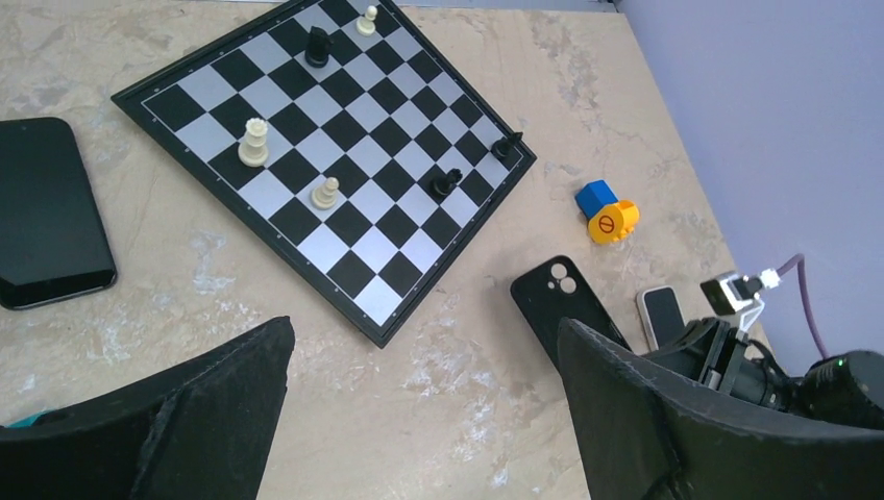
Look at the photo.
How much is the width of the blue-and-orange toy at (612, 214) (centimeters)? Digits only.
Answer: 6
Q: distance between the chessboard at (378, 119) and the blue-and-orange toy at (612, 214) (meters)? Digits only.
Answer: 0.31
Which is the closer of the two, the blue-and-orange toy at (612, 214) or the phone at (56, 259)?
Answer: phone
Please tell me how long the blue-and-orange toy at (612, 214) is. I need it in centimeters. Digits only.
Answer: 8
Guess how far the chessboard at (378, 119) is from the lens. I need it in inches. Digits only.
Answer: 19
